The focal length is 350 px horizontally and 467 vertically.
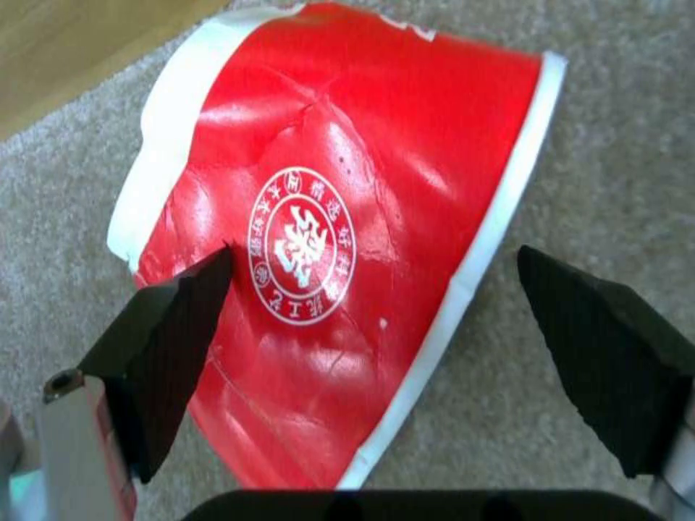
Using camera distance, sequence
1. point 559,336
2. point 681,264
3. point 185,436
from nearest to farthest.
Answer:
point 559,336 → point 681,264 → point 185,436

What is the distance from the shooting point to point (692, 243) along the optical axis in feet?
0.41

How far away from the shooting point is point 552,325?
0.11 meters

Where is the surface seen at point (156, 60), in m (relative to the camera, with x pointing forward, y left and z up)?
(0.220, 0.121, 0.094)

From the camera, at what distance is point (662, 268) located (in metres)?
0.13

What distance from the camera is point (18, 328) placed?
244 mm

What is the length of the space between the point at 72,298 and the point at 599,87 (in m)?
0.30

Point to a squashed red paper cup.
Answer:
(333, 231)

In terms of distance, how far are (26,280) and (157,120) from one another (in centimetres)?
19.1

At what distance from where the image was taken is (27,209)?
0.25 metres

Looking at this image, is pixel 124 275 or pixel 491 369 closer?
pixel 491 369

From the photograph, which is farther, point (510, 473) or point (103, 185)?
point (103, 185)

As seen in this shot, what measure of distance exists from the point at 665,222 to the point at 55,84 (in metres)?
0.33

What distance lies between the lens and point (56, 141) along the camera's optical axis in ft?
0.81

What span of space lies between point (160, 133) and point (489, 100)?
4.75 inches

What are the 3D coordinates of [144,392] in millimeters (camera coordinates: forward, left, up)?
(74, 43, -21)

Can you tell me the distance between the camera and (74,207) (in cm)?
23.5

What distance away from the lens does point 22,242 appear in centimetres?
25.1
